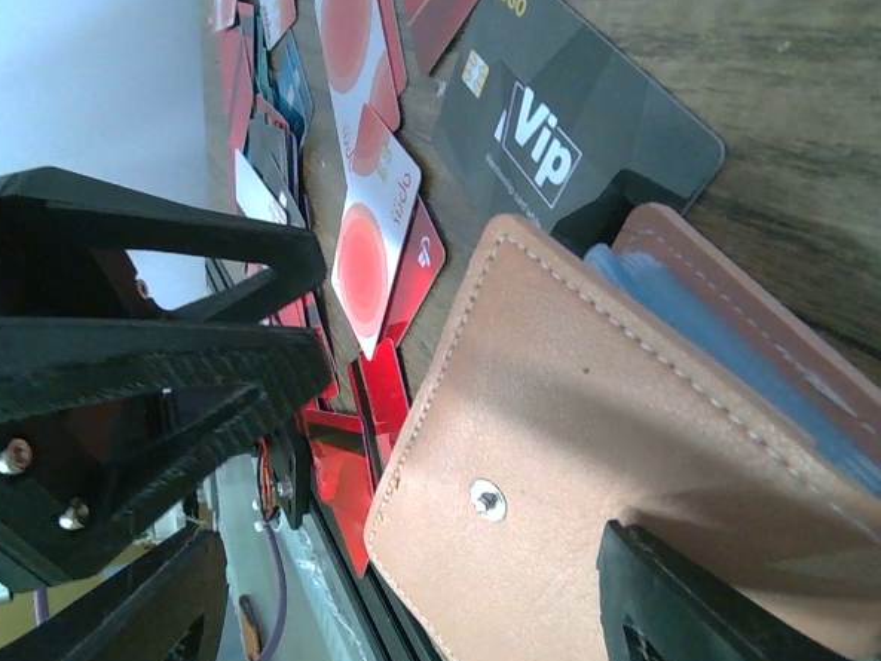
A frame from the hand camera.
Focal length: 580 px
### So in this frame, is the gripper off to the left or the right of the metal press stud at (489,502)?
left

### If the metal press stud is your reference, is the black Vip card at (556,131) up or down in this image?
up

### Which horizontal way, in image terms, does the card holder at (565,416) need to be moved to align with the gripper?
left

